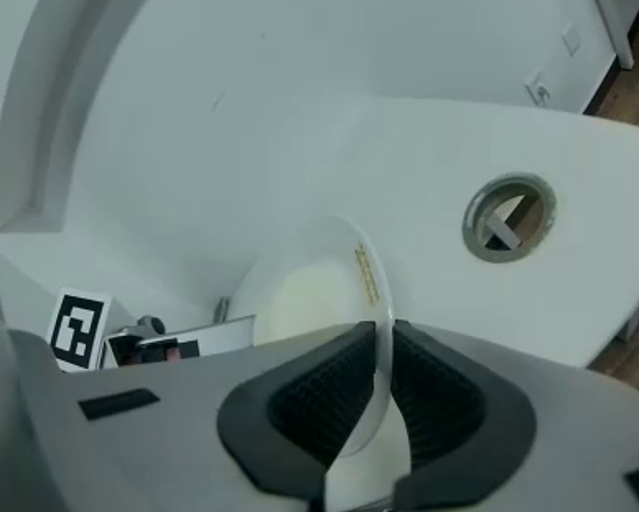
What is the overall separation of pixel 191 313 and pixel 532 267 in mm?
869

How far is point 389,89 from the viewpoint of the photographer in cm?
48.4

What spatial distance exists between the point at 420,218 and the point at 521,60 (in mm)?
734

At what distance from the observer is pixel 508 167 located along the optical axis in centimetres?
13.7

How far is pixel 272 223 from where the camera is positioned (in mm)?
668

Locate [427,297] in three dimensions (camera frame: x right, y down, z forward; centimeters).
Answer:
(7.5, 3.2, 17.0)

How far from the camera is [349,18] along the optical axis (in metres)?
0.39

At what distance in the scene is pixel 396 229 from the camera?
9.10 inches

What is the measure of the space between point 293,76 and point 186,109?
0.25 meters

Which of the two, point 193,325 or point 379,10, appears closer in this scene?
point 379,10

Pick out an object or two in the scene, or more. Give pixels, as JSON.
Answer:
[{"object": "food", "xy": [298, 308]}]

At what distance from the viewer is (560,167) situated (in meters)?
0.10

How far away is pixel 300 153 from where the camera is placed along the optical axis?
56.8cm

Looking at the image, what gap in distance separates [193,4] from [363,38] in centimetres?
38.7

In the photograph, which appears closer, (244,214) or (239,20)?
(239,20)

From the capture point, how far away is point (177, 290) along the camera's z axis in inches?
30.46

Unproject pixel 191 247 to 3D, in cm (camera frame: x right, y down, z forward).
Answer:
(-35.2, -1.2, 69.3)

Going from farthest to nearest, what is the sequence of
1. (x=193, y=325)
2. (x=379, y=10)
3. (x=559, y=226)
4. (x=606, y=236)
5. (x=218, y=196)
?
1. (x=193, y=325)
2. (x=218, y=196)
3. (x=379, y=10)
4. (x=559, y=226)
5. (x=606, y=236)
